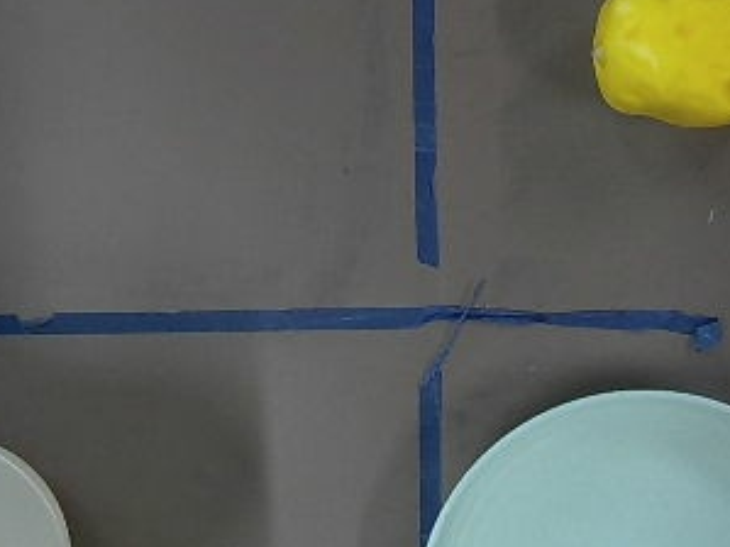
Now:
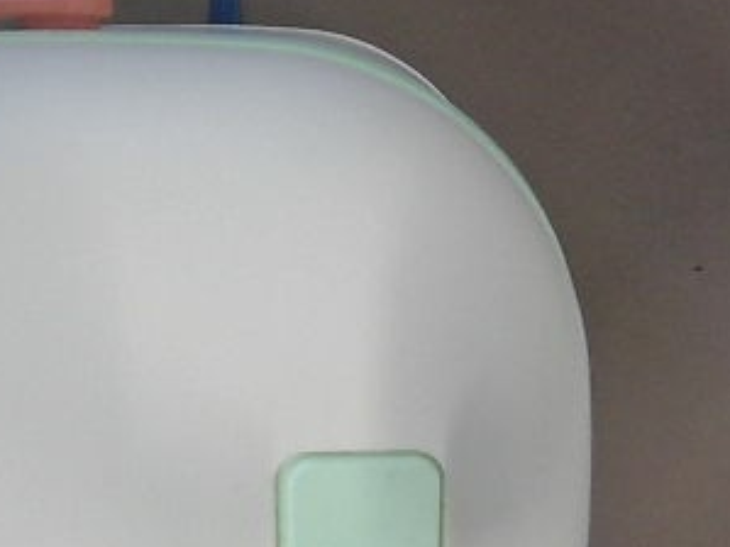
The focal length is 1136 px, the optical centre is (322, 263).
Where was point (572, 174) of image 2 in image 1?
[141, 498]
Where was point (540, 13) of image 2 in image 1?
[105, 398]
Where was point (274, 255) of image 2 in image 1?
out of view
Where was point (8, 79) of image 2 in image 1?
out of view
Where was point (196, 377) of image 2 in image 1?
out of view
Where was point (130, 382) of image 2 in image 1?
out of view
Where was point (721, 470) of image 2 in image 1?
out of view
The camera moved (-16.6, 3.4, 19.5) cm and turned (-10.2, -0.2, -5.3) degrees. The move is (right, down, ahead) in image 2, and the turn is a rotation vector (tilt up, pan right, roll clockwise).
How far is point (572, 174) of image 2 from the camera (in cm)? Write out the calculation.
Same point in image 1: (141, 498)
Lens distortion: small
Corrected for the turn = (141, 498) rotated by (10.2, 0.2, 5.3) degrees = (137, 276)
Disparity in x = 137 - 572 = -435 px
Pixels from centre = 137 - 322 = -185 px
Depth = (focal length * move right - pixels from centre * move ahead) / disparity = (1136 * (-16.6) - (-185) * 19.5) / (-435) = (-18857.6 - (-3607.5)) / (-435) = -15250.1 / (-435) = 35.1 cm
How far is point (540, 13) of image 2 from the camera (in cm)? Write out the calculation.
Same point in image 1: (105, 398)
Lens distortion: small
Corrected for the turn = (105, 398) rotated by (10.2, 0.2, 5.3) degrees = (108, 175)
Disparity in x = 108 - 540 = -432 px
Pixels from centre = 108 - 322 = -214 px
Depth = (focal length * move right - pixels from centre * move ahead) / disparity = (1136 * (-16.6) - (-214) * 19.5) / (-432) = (-18857.6 - (-4173)) / (-432) = -14684.6 / (-432) = 34.0 cm
